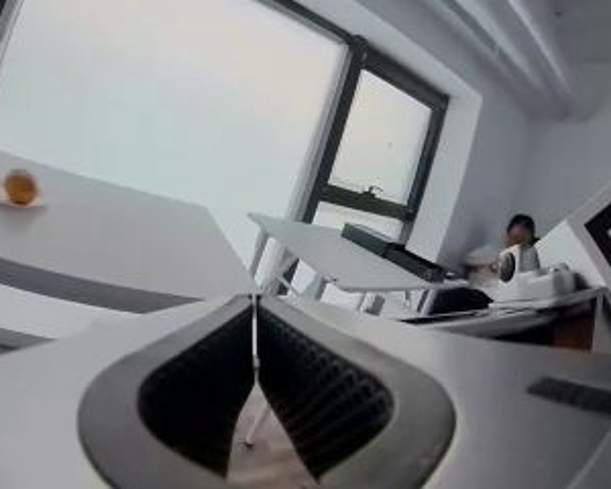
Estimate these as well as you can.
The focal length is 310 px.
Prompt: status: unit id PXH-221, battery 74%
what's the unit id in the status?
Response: The unit id is PXH-221.

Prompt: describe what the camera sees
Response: A tilted view past dark gripper fingers of a bright room with white tables, a round orange object on the left, big windows, and a person beside white equipment on the right.

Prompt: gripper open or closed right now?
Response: The gripper looks closed, with its fingertips meeting.

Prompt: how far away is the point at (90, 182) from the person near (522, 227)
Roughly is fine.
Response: around 7 feet

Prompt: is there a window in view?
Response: Yes, there's a large dark-framed window behind the tables.

